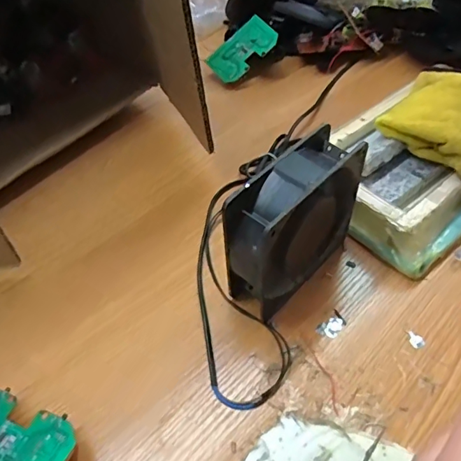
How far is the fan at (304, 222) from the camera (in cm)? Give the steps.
Edges: (368, 144), (228, 289)
Physical size ≈ 15.9 cm
Size in the image = √((368 − 228)² + (289 − 144)²) = 202 px
Focal length ≈ 470 px
Depth = focal length × physical size / size in the image = 470 × 15.9 / 202 = 37.0 cm
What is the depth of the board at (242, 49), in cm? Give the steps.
Edges: (216, 75), (270, 26)
Physical size ≈ 9.4 cm
Size in the image = √((270 − 216)² + (75 − 26)²) = 73 px
Depth = focal length × physical size / size in the image = 470 × 9.4 / 73 = 60.5 cm
